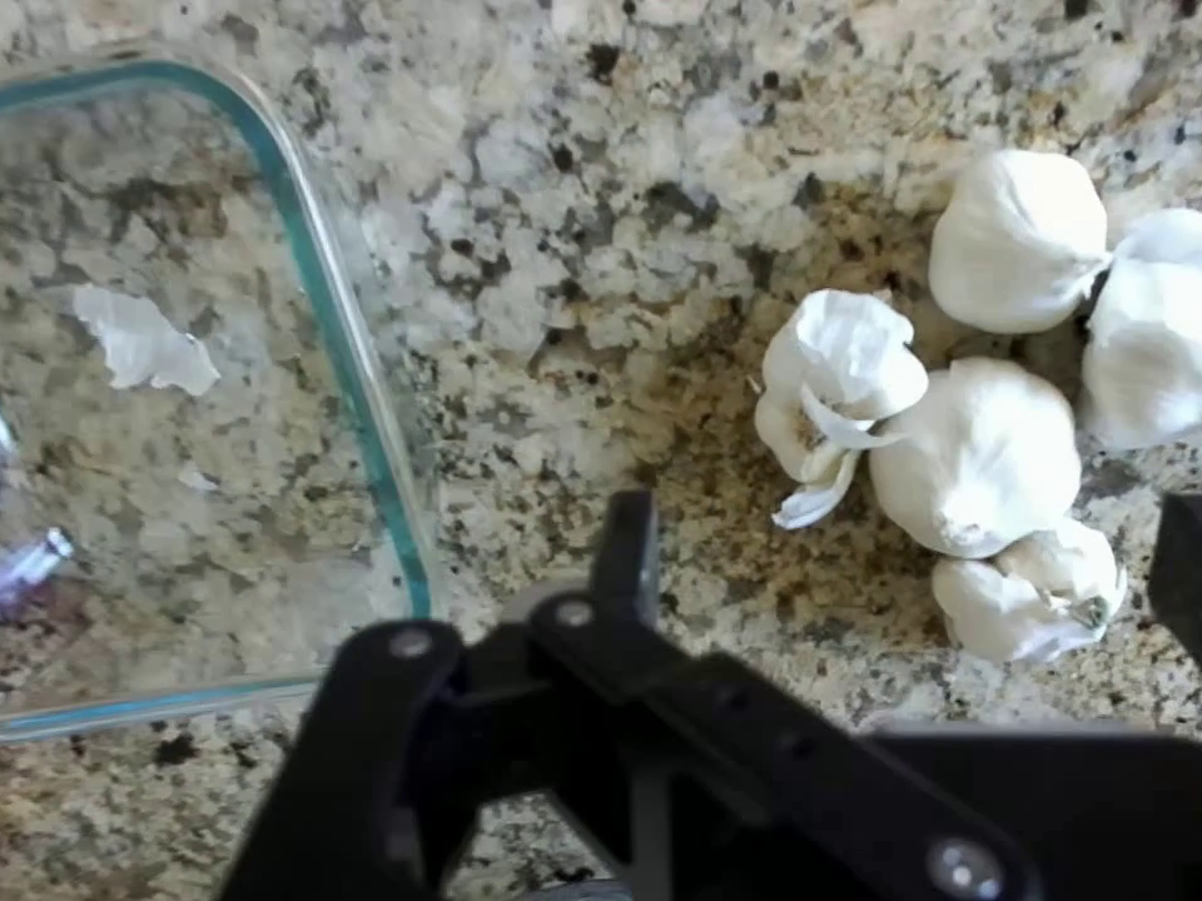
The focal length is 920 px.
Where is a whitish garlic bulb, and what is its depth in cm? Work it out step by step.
Location: (1018, 260)
Edges: (1012, 332), (1031, 152)
Span in pixels = √((1031 − 1012)² + (332 − 152)²) = 181 px
True span ≈ 4.7 cm
Distance from the camera = focal length × true span ÷ span in pixels = 920 × 4.7 ÷ 181 = 23.9 cm
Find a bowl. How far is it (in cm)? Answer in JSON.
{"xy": [184, 486], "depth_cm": 29.8}
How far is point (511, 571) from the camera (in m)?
0.309
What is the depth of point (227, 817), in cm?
34.9
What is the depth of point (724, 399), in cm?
28.6
